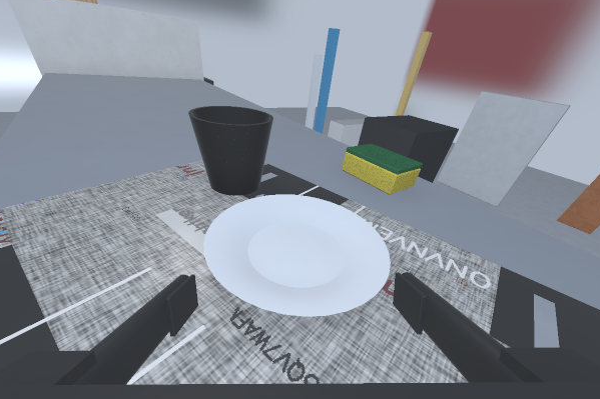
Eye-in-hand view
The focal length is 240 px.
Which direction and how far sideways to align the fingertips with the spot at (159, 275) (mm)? left: 94 mm
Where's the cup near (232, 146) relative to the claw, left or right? left
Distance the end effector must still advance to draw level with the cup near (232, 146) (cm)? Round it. 12 cm
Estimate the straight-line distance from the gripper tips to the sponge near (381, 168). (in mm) 235 mm
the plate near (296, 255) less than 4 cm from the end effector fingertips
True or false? false
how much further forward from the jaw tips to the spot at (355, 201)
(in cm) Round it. 17 cm
